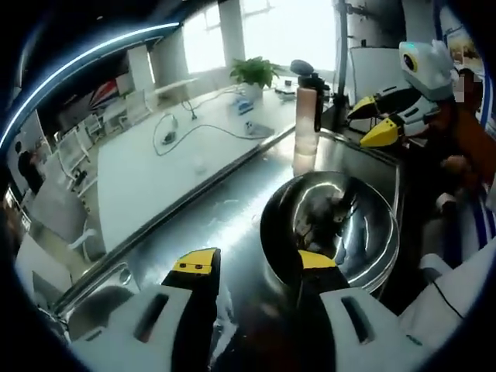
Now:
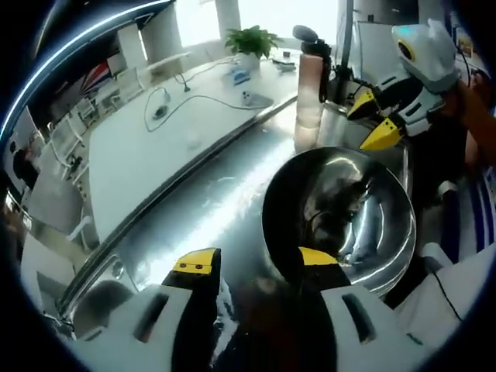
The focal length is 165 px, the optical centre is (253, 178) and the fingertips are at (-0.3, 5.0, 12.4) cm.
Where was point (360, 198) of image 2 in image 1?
[347, 215]
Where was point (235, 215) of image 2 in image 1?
[239, 233]
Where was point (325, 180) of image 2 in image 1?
[314, 199]
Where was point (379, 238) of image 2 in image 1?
[365, 245]
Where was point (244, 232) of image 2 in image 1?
[247, 248]
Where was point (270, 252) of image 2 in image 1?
[270, 262]
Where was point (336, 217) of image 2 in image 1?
[326, 231]
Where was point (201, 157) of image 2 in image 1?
[208, 182]
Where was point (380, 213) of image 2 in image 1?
[365, 224]
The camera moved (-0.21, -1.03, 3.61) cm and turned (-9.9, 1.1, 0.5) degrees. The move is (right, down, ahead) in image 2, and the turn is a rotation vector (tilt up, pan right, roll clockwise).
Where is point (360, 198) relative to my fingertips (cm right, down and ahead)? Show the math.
Match in image 1: (347, 215)
Lens distortion: too large to triangulate
Depth: about 18.3 cm
Right of the camera: about 14.3 cm
Down from the camera: about 2.7 cm
Offset = (right, down, depth) - fingertips = (14.3, 2.7, 18.3) - (-0.3, 5.0, 12.4) = (14.6, -2.3, 5.9) cm
Between the fingers? no
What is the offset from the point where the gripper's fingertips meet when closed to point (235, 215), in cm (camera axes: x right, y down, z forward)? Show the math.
Match in image 1: (239, 233)
Lens distortion: too large to triangulate
Depth: about 26.0 cm
Right of the camera = (x - centre x) * depth / focal length = (235 - 253) * 26.0 / 165 = -2.8 cm
Down from the camera = (y - centre y) * depth / focal length = (215 - 178) * 26.0 / 165 = 5.8 cm
Offset = (right, down, depth) - fingertips = (-2.8, 5.8, 26.0) - (-0.3, 5.0, 12.4) = (-2.5, 0.8, 13.6) cm
Between the fingers? no
